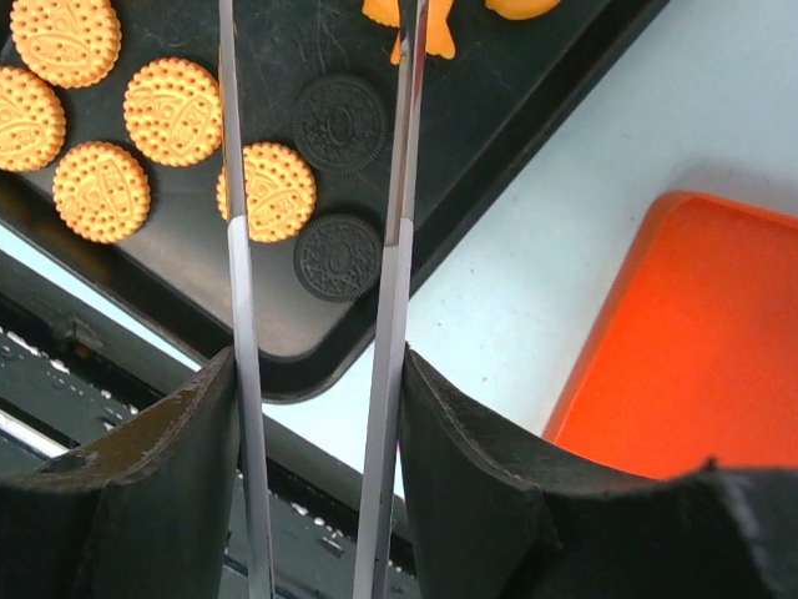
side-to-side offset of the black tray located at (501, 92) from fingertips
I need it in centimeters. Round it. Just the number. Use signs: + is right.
9
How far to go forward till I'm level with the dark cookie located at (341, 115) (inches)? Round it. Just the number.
6
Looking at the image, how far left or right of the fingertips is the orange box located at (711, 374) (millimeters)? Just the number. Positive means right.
211
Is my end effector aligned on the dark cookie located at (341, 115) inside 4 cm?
yes
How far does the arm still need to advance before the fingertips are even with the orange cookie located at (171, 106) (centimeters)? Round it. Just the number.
15
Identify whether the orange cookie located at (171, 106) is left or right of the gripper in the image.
left
